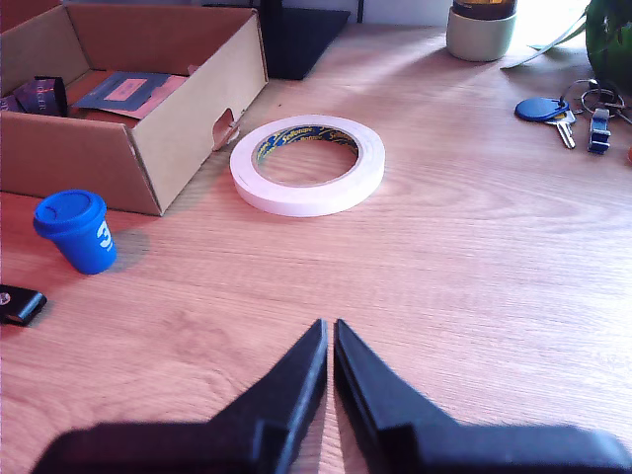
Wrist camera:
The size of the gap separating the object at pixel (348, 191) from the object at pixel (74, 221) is 79 millimetres.
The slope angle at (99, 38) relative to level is 89°.
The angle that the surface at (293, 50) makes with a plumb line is 88°.
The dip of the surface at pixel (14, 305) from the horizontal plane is 4°.
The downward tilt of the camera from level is 44°.
